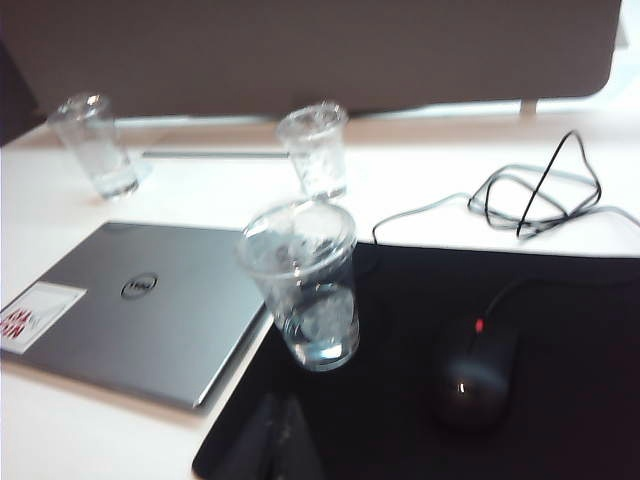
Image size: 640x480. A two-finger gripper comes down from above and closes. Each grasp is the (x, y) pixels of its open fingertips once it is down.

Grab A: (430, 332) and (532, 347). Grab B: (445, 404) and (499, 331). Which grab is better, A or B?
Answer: A

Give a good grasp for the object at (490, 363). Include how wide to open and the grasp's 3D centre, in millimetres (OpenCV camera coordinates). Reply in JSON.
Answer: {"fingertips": [[421, 356], [532, 376]], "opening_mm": 83, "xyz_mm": [117, 100, 359]}

